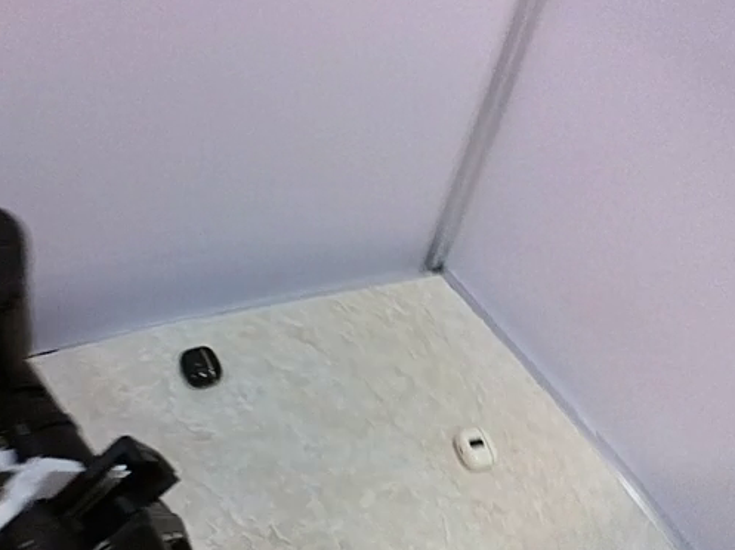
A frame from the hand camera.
Locate a small black case and estimate the distance from the camera (mm).
column 201, row 365, 571 mm
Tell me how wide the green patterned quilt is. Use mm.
No green patterned quilt visible.
